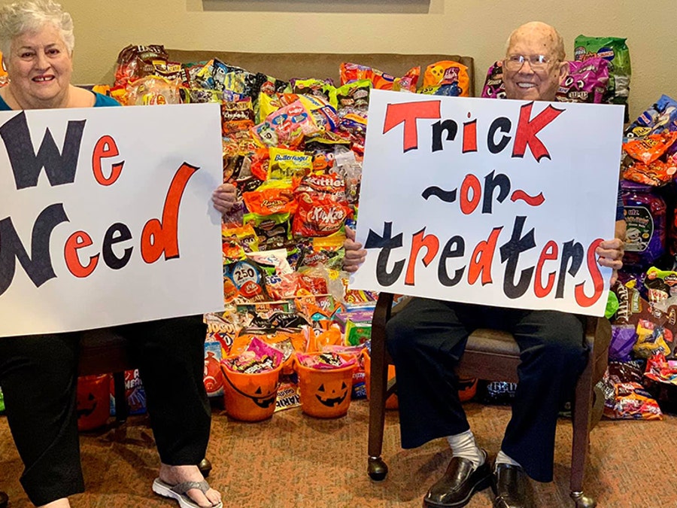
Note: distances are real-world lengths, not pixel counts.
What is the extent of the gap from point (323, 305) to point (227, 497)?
0.92 m

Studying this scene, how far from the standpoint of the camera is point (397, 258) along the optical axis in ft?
6.58

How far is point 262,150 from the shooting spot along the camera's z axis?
11.1 feet

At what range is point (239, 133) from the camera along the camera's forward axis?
3.54 metres

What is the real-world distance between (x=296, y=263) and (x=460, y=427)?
1181mm

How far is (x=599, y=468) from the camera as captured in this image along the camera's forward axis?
221 cm

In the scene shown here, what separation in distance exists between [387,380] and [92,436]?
0.78 m

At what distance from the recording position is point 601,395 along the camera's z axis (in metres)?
2.12

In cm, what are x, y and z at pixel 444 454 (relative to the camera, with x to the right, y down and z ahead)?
(26, 49, 229)

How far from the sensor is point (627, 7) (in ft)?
13.2

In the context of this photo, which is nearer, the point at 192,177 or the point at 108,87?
the point at 192,177

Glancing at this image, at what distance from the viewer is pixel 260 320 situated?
2787 mm

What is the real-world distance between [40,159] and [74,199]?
0.33 feet

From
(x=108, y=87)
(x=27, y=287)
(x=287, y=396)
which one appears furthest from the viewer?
(x=108, y=87)

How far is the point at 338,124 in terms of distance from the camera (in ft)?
11.7

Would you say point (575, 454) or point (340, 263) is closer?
point (575, 454)

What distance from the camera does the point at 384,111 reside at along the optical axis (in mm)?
1980

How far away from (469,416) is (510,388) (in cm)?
16

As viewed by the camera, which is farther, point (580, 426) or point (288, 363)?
point (288, 363)

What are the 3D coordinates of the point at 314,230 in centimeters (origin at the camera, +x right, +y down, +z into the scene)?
(-8, -8, 319)

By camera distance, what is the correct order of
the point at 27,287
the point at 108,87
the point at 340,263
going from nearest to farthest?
the point at 27,287, the point at 340,263, the point at 108,87

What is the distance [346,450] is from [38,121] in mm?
1058

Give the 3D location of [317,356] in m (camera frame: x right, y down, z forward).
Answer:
(-0.05, 0.27, 2.48)
